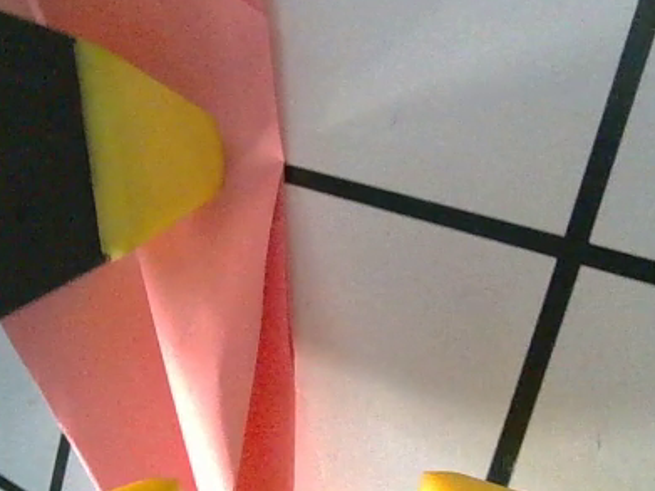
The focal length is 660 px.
Work out how far point x=456, y=230 is from the camera's viewpoint. Use a full sentence. Point x=456, y=230 appears at a camera distance of 12.3 centimeters.
Work out how far point x=476, y=282 is from the camera's viewpoint. Use a full sentence. Point x=476, y=282 appears at a camera distance of 12.2 centimeters.
Work out how far point x=444, y=371 is from the camera's viewpoint. Use a full sentence. Point x=444, y=371 appears at a camera distance of 12.4 centimeters.
Work out how far point x=248, y=51 is from the camera's viewpoint. Use a full sentence. Point x=248, y=51 appears at a camera distance of 14.0 centimeters.
Work out how far point x=448, y=459 is from the camera's viewpoint. Use a full sentence. Point x=448, y=459 appears at a camera distance of 12.4 centimeters.
Work out how far point x=287, y=51 is from the camera's viewpoint. Use a full sentence. Point x=287, y=51 appears at a camera distance of 13.7 centimeters.
Camera-to-point x=433, y=235 range? Use a full sentence. Measured from the camera, point x=433, y=235 is 12.5 centimeters away.
What's the as-the-crow-flies distance from point x=456, y=230 to point x=448, y=459? Use a full sentence. Between point x=456, y=230 and point x=448, y=459, the distance is 4.3 centimeters.
